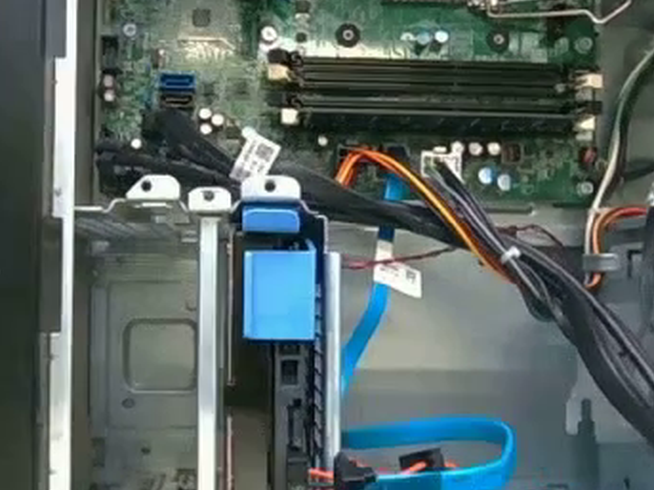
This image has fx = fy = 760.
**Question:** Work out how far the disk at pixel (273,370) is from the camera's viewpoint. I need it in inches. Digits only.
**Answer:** 8.9

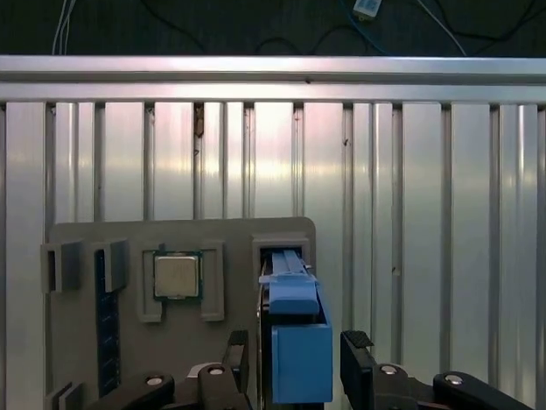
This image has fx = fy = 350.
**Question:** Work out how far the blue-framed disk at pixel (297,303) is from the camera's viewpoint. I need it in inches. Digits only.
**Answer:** 4.5

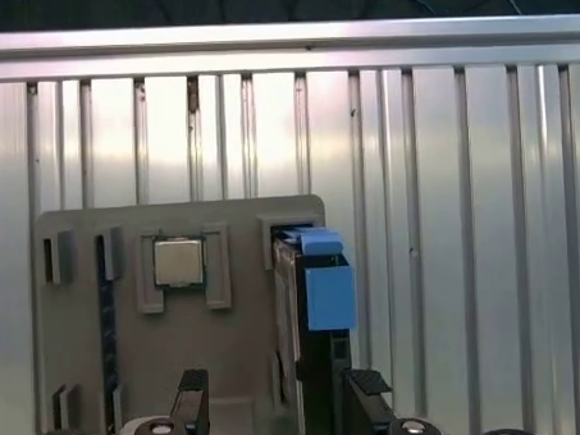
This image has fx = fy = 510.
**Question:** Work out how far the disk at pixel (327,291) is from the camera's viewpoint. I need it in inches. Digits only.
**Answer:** 8.5

